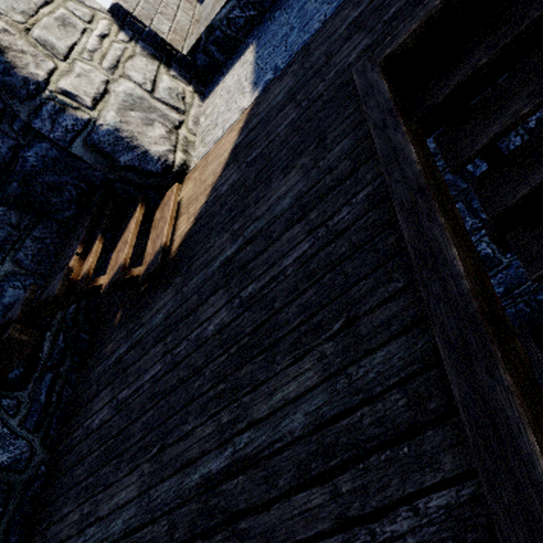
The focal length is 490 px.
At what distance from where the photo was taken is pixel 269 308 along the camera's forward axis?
2693mm

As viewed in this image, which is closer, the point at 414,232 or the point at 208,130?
the point at 414,232

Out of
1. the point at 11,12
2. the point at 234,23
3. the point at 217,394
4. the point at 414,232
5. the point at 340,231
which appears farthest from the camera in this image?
the point at 234,23

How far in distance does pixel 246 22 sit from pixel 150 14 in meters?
1.32

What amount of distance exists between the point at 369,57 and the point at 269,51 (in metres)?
2.49

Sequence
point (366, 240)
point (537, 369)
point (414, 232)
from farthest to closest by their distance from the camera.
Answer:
point (537, 369), point (366, 240), point (414, 232)

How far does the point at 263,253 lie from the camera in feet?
10.0

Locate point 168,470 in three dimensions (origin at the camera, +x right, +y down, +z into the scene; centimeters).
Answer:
(-55, 108, 274)

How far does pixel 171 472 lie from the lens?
2.72 m

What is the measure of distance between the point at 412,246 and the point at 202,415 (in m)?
1.53

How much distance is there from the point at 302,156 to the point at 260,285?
986mm

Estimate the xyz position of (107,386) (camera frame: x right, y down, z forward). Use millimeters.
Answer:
(-1327, 934, 4144)

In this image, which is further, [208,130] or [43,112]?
[208,130]

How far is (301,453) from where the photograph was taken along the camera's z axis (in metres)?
1.98

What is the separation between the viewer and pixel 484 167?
5367 millimetres

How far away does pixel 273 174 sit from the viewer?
350 centimetres

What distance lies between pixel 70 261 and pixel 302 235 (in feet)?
9.04

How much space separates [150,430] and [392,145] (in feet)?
7.41

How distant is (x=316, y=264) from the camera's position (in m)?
2.52

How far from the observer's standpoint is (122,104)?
5185mm

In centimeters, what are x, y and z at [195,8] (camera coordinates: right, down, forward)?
(-118, -420, 770)

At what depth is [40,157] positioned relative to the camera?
5.28 m

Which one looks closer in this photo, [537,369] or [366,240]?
[366,240]
